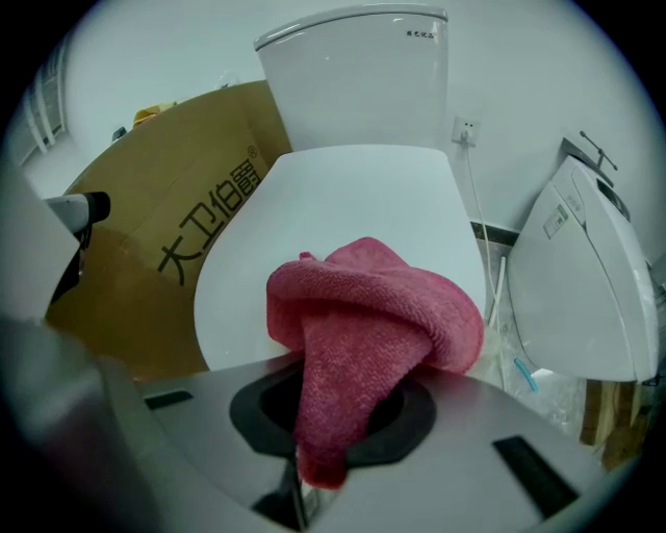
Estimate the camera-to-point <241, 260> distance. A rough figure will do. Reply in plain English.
The depth is 19 cm.
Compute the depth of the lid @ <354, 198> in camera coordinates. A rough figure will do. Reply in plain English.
Roughly 21 cm from the viewpoint.
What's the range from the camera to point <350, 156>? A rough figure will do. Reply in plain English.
It's 26 cm away.
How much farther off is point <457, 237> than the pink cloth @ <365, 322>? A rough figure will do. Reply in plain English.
My estimate is 7 cm.
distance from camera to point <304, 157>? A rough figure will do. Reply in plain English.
Somewhere near 29 cm.
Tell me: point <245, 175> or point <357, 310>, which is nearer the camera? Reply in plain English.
Point <357, 310> is closer to the camera.
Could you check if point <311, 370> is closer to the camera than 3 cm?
No.
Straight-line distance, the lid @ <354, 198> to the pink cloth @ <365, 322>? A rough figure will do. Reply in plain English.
Close to 18 cm.
